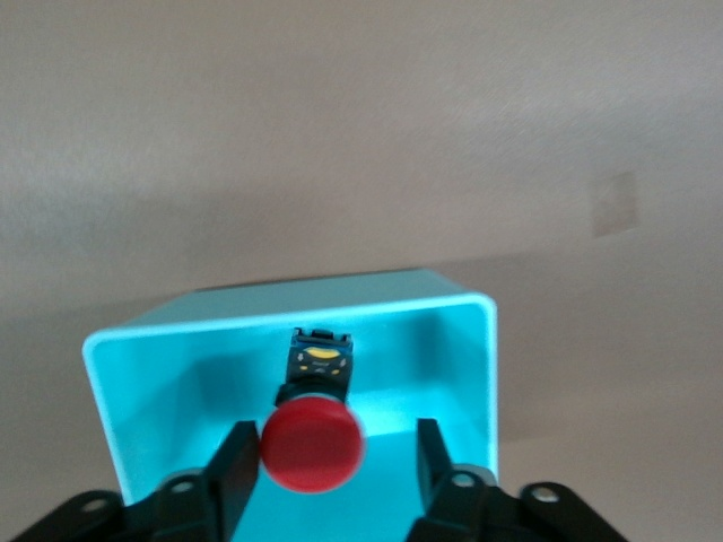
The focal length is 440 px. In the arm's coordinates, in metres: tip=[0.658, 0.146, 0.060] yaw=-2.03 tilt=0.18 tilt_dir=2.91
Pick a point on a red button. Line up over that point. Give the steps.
Red button: pixel (312, 443)
Going straight down, the gripper lands at: (337, 441)
Error right in the picture ≈ -0.008 m
Error up in the picture ≈ 0.009 m
Picture right, in the arm's axes = (cos(yaw), sin(yaw)) = (cos(-2.03), sin(-2.03)) = (-0.443, -0.896)
Picture up, in the arm's axes = (-sin(yaw), cos(yaw)) = (0.896, -0.443)
Move = error right · picture right + error up · picture up = -0.008 · (-0.443, -0.896) + 0.009 · (0.896, -0.443) = (0.012, 0.003) m
New position = tip + move = (0.658, 0.146) + (0.012, 0.003) = (0.670, 0.149) m
Distance to move = √(0.012² + 0.003²) = 0.012 m
Lined up already (within 0.02 m)? 0.012 < 0.02, so yes
